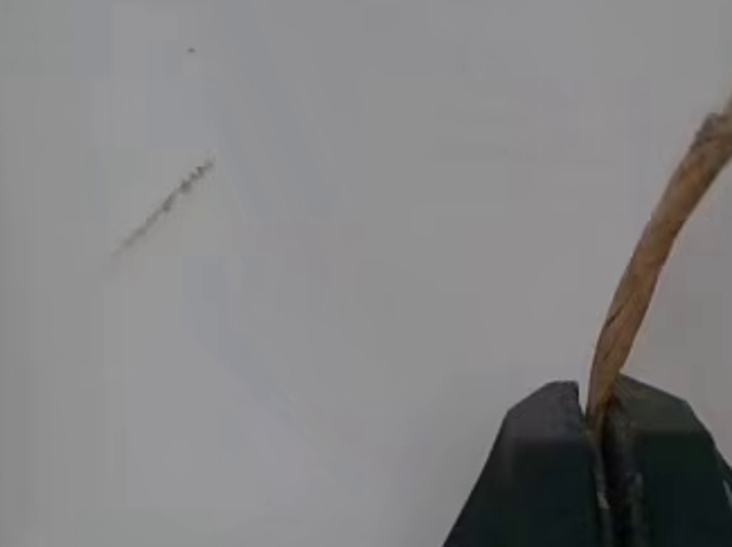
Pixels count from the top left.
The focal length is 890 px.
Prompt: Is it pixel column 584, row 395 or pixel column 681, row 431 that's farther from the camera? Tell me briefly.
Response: That would be pixel column 584, row 395.

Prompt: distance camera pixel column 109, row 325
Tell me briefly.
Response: I'd estimate 116 millimetres.

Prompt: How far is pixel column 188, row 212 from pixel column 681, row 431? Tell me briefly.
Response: Somewhere around 75 millimetres.

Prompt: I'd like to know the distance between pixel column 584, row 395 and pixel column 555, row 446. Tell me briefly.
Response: 26 millimetres

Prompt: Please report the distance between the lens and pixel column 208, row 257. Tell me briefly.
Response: That's 120 millimetres.

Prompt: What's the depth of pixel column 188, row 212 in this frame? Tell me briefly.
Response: 124 millimetres, roughly.

